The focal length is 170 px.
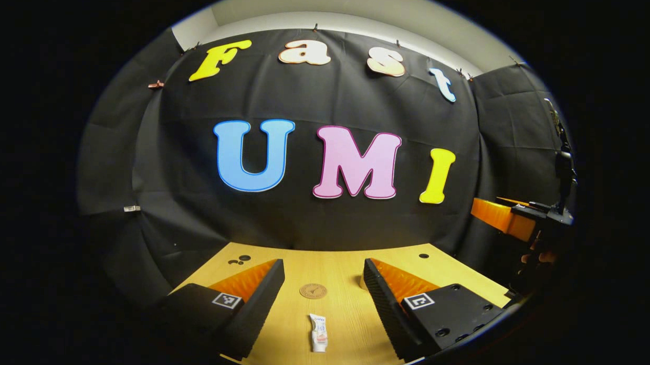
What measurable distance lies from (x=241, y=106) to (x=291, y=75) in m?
0.27

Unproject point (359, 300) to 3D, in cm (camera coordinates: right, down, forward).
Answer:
(10.9, 42.1, 39.7)

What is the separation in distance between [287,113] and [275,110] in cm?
5.4

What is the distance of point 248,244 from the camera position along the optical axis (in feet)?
2.33

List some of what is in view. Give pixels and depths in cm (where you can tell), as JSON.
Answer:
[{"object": "wooden desktop", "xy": [336, 267], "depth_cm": 61.2}, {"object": "white toothpaste tube", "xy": [318, 332]}, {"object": "round brown coaster", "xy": [313, 291], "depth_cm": 44.3}]

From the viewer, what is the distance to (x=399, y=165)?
664 mm

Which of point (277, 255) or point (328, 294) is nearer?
point (328, 294)

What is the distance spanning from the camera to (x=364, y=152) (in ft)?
2.13

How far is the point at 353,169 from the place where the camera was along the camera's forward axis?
2.139ft

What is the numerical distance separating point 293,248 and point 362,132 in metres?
0.66

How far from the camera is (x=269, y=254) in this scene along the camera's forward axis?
0.67 m

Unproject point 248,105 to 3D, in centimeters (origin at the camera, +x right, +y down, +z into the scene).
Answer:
(-32.0, -37.3, 58.8)

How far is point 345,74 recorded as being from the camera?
61.7cm

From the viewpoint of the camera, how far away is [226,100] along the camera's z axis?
22.43 inches

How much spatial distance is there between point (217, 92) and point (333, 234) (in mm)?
928

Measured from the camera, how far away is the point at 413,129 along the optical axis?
2.127ft

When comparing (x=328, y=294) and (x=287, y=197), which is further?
(x=287, y=197)
